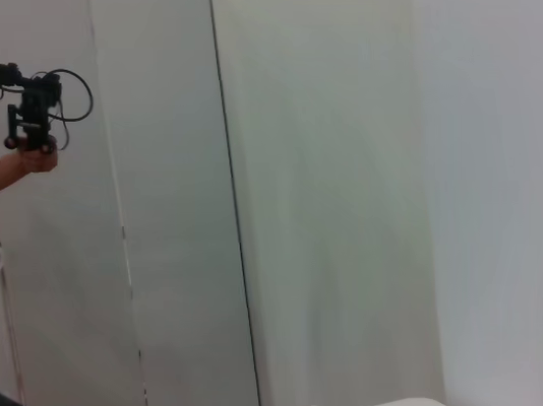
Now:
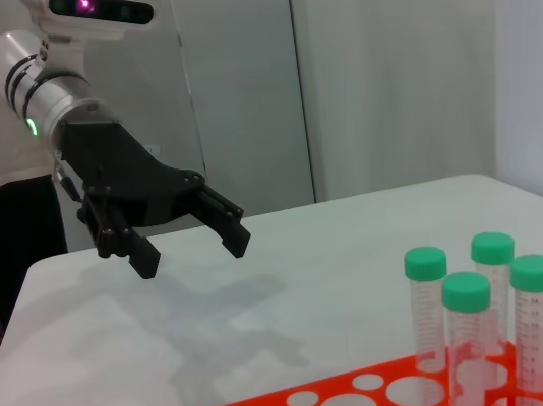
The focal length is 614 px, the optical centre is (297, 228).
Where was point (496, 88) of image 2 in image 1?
[440, 310]
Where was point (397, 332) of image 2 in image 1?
out of view
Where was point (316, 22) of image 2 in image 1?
[260, 224]
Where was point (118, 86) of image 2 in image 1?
[52, 283]
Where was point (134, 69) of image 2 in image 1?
[71, 265]
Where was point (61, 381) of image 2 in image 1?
out of view
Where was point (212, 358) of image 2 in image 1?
out of view
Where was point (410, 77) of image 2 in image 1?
[352, 285]
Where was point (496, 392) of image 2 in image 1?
out of view
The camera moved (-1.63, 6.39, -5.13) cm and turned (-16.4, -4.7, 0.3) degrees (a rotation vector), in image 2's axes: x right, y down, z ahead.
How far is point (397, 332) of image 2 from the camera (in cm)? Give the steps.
Same point in image 1: out of view, so can't triangulate
Depth by eye: about 50.9 cm
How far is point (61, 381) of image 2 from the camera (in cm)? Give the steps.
Same point in image 1: out of view, so can't triangulate
Depth by eye: about 49.0 cm
